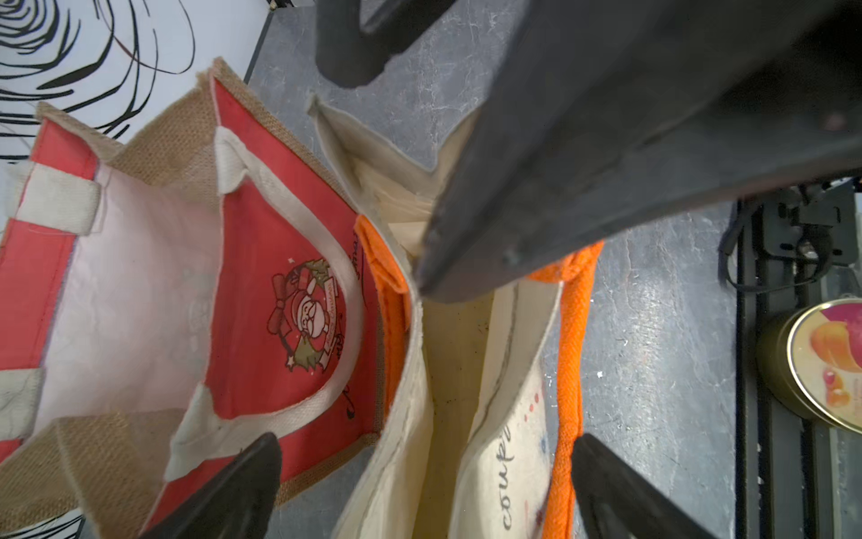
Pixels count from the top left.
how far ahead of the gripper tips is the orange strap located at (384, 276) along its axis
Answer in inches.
roughly 2.2in
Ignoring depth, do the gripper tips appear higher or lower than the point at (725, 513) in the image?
higher
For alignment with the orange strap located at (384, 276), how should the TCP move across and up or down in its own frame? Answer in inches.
left 0.8in, up 1.0in
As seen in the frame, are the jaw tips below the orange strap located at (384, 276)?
yes
